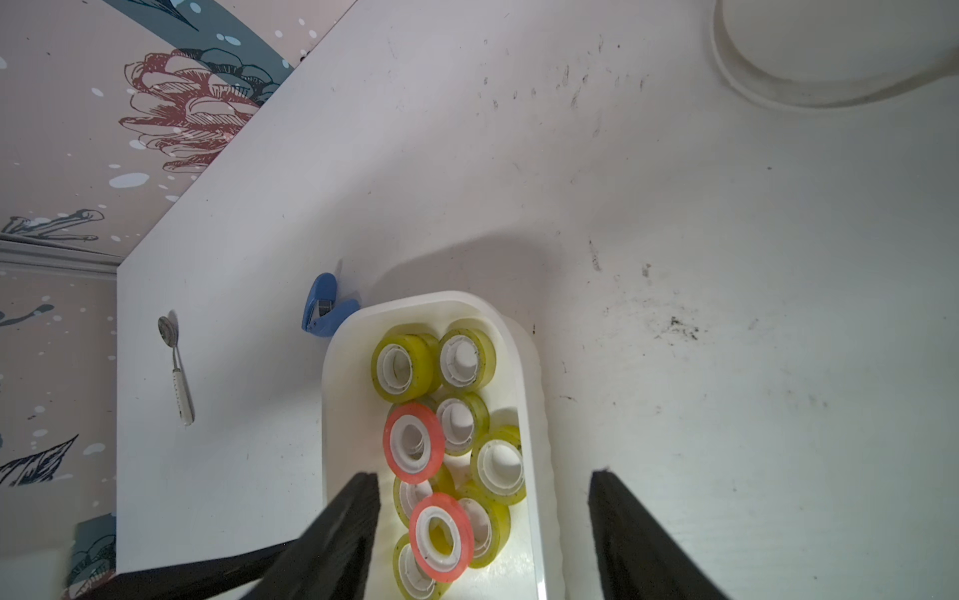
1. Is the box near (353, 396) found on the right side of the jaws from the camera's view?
nope
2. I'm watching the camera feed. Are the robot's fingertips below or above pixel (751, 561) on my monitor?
above
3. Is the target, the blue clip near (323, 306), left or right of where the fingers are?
left
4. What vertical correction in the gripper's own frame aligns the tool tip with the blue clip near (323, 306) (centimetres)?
down by 7.3 cm
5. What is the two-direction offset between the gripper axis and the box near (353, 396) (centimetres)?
left by 10.1 cm, then down by 9.6 cm
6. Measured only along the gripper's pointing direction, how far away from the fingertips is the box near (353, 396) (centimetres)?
14.1 cm
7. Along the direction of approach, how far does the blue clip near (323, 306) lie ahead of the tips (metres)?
0.239 m
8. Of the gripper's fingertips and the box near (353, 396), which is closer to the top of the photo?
the box near (353, 396)
